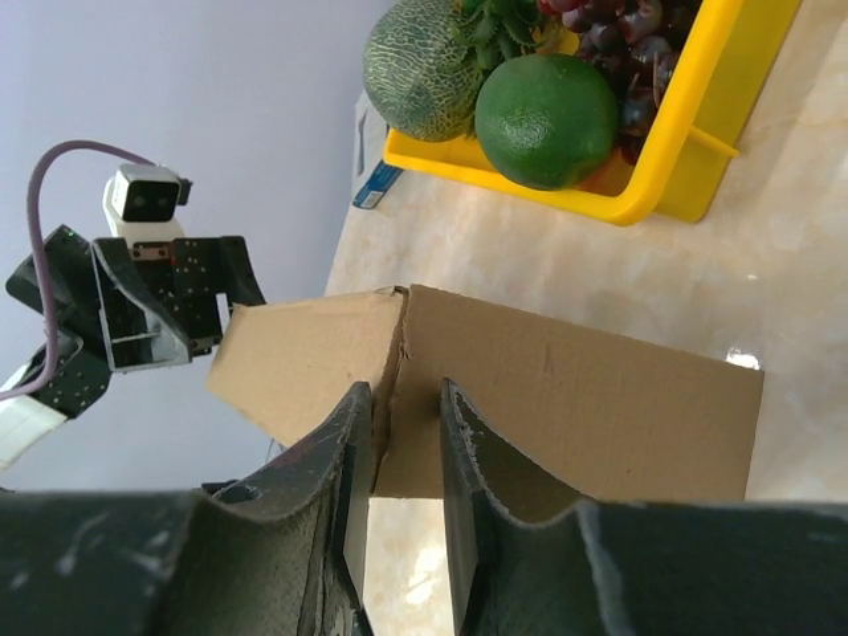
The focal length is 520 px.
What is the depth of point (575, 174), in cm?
25.2
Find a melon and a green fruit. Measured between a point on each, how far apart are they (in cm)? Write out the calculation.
Melon: pixel (422, 53), depth ≈ 41.0 cm
Green fruit: pixel (546, 117), depth ≈ 23.9 cm
Gap across the image ≈ 13.2 cm
Depth gap = 41.0 - 23.9 = 17.1 cm
Straight-line distance = √(gap across the image² + depth gap²) = √(13.2² + 17.1²) = 21.6 cm
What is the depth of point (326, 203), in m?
0.88
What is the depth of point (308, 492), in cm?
7.3
